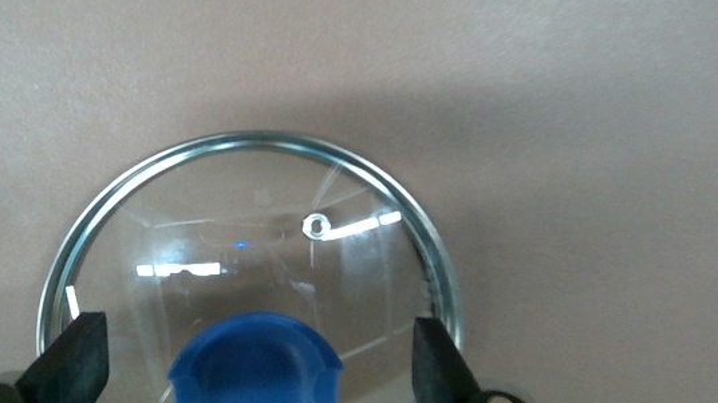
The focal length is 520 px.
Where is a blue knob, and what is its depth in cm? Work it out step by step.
Position in the image: (256, 394)
Endpoints: (173, 388), (338, 388)
Apparent size = 338 − 173 = 165 px
Physical size ≈ 5.4 cm
Distance = focal length × physical size / apparent size = 520 × 5.4 / 165 = 17.0 cm
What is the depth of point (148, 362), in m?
0.214
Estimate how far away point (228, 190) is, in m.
0.212
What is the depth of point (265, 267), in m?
0.216
